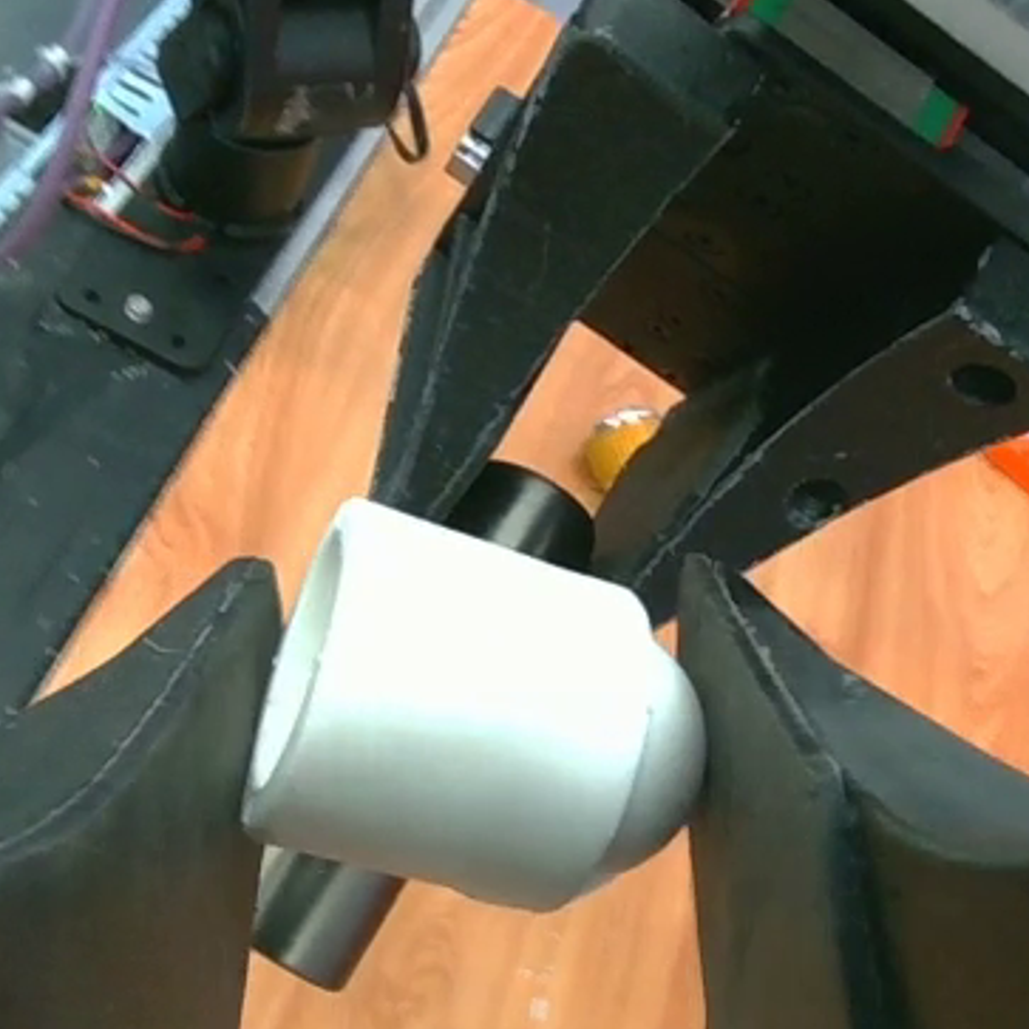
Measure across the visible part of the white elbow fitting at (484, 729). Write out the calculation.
Physical size ~ 3.3 cm
Endpoints: (433, 883), (540, 563)
Size in the image = sqrt((540 - 433)**2 + (883 - 563)**2) = 337 px
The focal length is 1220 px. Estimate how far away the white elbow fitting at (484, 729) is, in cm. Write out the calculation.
Depth = focal length * physical size / size in the image = 1220 * 3.3 / 337 = 11.9 cm
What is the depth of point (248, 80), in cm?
44.4
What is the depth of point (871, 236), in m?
0.152
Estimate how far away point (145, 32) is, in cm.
59.9
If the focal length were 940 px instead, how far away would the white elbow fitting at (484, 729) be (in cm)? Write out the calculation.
Depth = focal length * physical size / size in the image = 940 * 3.3 / 337 = 9.2 cm
